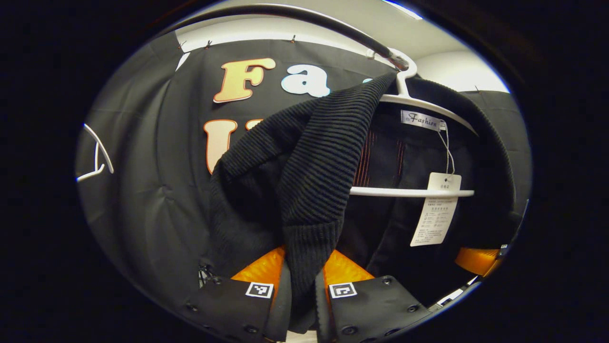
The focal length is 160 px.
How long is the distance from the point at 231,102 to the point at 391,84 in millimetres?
644

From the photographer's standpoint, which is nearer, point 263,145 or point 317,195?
point 317,195

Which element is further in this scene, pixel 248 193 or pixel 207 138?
pixel 207 138

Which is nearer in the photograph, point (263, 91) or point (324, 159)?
point (324, 159)

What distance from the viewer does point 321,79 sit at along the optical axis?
23.58 inches

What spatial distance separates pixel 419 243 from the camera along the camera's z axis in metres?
0.11

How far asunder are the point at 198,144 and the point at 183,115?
0.661 ft

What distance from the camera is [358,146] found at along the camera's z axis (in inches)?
3.65

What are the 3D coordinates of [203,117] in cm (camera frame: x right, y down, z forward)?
(-45.4, -28.7, 53.4)

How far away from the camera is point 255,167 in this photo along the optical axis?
5.32 inches

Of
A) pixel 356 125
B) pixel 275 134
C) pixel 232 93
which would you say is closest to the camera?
pixel 356 125

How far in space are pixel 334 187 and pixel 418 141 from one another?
3.92 inches

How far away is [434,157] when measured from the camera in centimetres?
10.4

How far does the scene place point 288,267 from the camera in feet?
0.31

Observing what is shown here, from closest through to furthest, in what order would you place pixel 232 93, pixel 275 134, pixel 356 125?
pixel 356 125 → pixel 275 134 → pixel 232 93

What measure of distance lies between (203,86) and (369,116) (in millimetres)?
813

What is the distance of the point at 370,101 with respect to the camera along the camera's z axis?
91mm

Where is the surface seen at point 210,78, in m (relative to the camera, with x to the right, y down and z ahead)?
(-0.470, -0.540, 0.505)

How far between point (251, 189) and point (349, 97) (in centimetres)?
12.8

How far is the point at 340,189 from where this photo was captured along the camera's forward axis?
0.302ft

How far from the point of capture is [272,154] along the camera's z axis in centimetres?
13.1

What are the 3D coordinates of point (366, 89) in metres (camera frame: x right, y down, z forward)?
(0.049, -0.074, 0.094)

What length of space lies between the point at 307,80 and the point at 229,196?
69.5 cm
